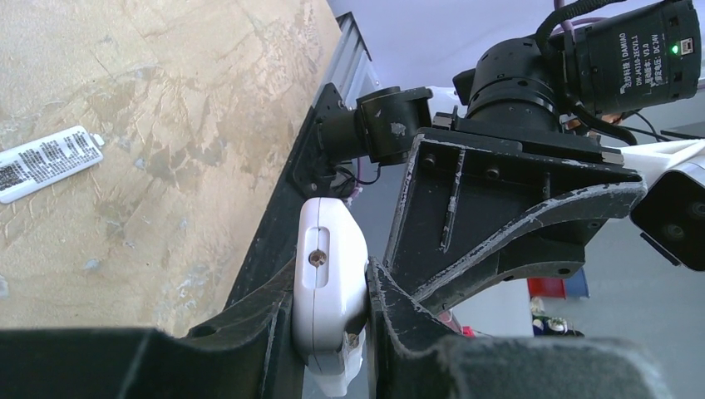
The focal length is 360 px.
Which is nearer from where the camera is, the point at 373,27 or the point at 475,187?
the point at 475,187

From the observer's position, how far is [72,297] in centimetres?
20.6

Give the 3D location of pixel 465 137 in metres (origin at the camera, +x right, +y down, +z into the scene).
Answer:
(0.050, -0.030, 0.164)

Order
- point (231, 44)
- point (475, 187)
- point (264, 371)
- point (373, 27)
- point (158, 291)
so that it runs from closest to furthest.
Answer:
point (264, 371), point (475, 187), point (158, 291), point (231, 44), point (373, 27)

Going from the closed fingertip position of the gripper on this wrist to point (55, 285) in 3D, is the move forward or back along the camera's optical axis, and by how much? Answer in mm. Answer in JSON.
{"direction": "forward", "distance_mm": 51}

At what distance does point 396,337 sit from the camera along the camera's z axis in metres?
0.069

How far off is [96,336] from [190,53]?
1.099 ft

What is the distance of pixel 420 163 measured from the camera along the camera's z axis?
0.171 meters

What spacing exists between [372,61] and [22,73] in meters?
0.599

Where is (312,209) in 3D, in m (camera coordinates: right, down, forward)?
(-0.014, 0.002, 0.111)

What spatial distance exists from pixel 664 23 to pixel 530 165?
11.7cm

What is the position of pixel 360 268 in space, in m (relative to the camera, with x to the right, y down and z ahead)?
(0.001, 0.020, 0.106)

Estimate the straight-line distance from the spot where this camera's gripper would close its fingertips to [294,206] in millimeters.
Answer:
276

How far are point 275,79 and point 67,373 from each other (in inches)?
16.69

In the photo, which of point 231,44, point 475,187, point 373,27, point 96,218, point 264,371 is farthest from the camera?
point 373,27

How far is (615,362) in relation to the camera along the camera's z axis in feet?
0.104

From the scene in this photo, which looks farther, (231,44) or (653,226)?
(231,44)

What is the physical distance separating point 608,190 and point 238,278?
28.4cm

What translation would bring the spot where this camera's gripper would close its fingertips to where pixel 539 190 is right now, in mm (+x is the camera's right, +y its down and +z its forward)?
(91, -30, 15)

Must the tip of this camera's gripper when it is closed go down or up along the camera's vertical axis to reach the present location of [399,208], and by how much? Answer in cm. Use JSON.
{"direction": "up", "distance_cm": 2.2}

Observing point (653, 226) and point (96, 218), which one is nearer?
point (653, 226)

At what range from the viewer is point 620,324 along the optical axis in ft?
7.395

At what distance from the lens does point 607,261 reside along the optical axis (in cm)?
242.8

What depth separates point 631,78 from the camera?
0.195 m

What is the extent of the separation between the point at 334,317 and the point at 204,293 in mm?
231

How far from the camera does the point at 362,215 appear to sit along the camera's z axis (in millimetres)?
576

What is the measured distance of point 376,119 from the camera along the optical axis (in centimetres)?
40.9
